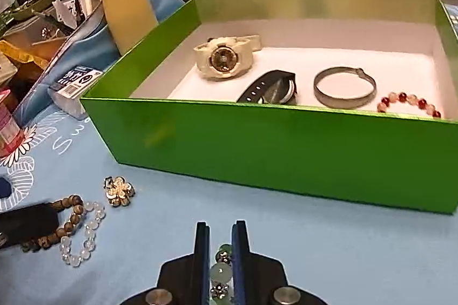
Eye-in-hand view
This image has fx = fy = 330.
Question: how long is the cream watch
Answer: close to 0.060m

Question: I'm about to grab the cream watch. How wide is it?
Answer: I'd say 0.042m.

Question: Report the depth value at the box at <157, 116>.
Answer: Looks like 0.216m.

